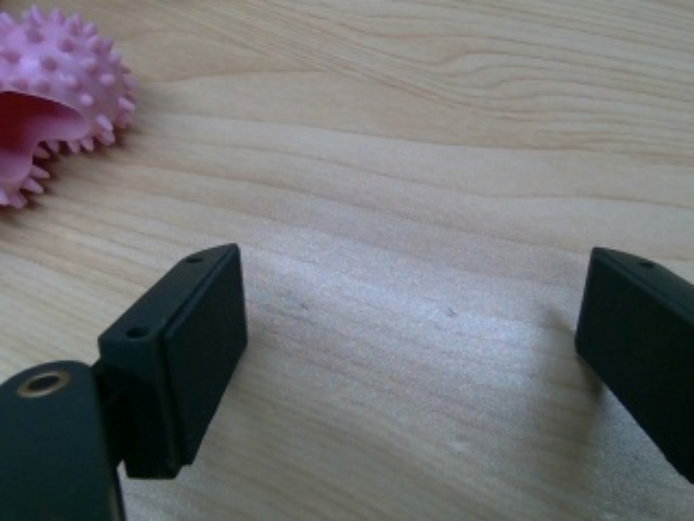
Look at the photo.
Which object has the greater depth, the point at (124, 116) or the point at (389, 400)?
point at (124, 116)
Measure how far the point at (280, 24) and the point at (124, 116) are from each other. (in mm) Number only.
61
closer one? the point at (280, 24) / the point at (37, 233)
point at (37, 233)
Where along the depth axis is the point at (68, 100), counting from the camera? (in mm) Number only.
110
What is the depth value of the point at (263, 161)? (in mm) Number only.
128
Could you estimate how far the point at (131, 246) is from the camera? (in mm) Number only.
117
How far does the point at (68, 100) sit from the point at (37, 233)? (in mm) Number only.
34
